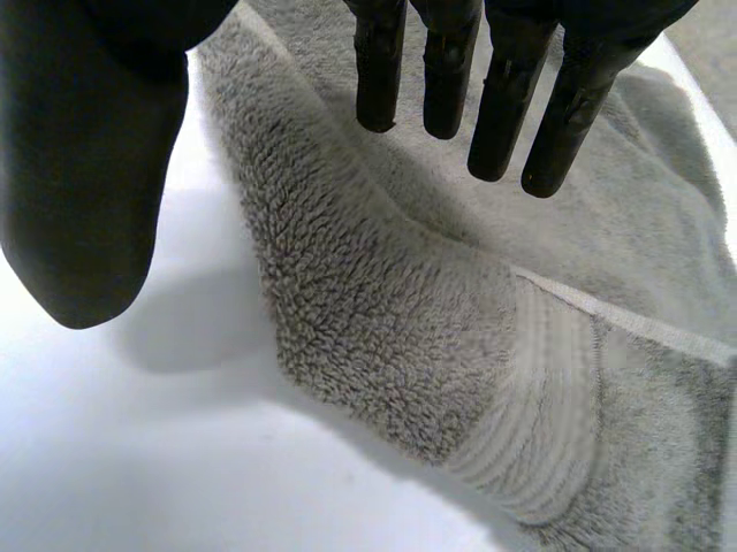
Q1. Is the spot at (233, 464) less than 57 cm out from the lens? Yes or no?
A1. Yes.

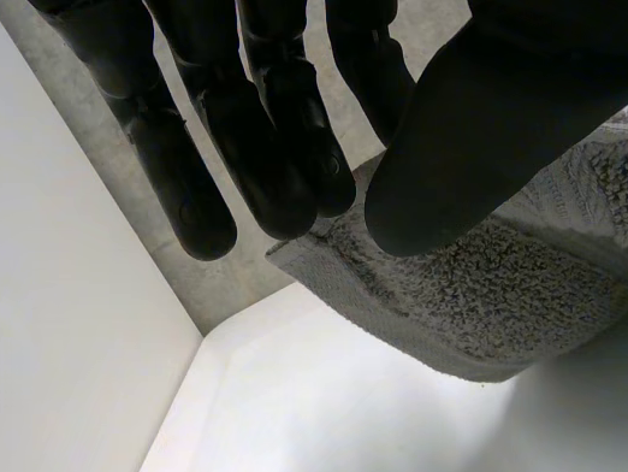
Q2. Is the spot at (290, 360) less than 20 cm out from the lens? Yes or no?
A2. No.

